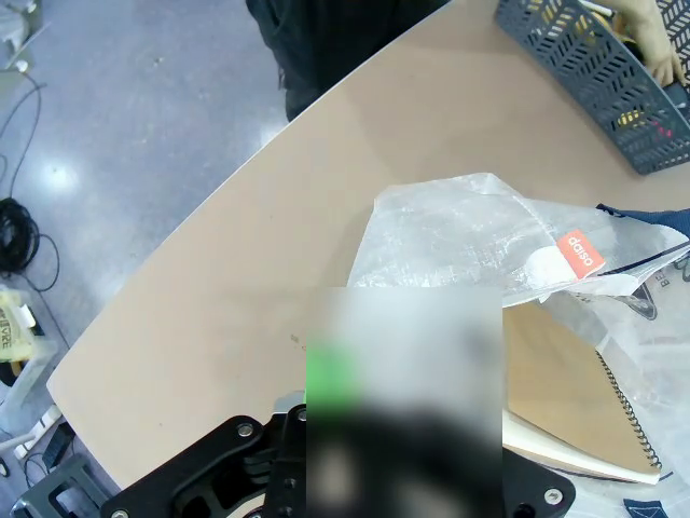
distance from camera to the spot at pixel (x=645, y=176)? about 37.0 centimeters
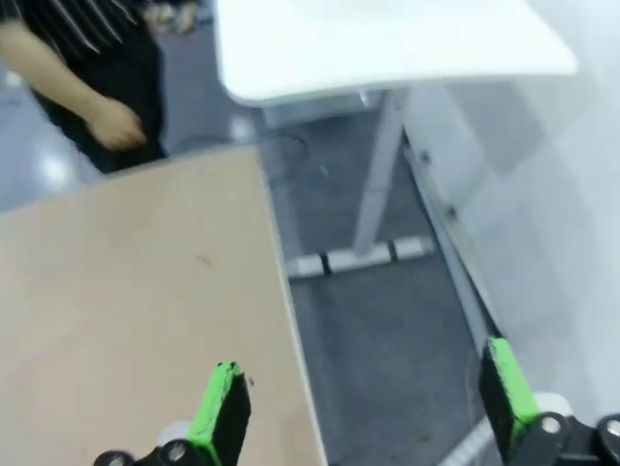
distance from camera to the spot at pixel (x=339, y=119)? about 154.8 centimeters
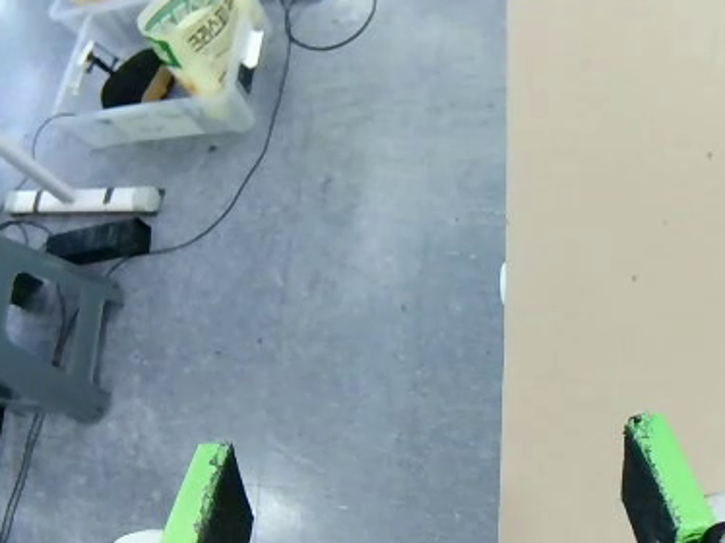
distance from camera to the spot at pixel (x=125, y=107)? about 177.1 centimeters
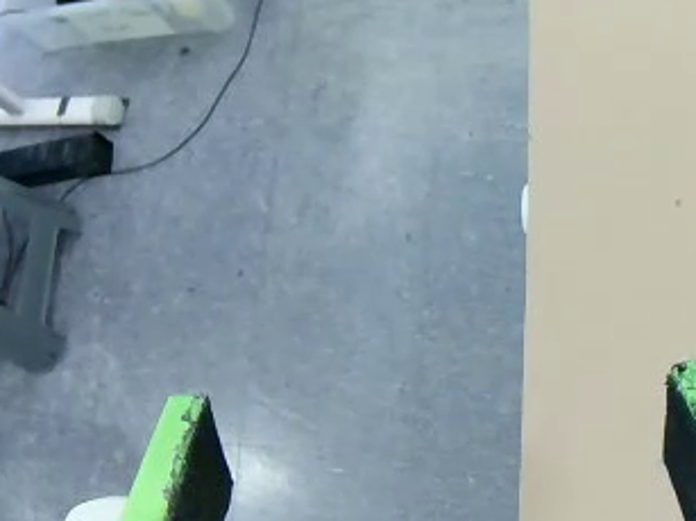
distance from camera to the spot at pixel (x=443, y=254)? about 145.5 centimeters
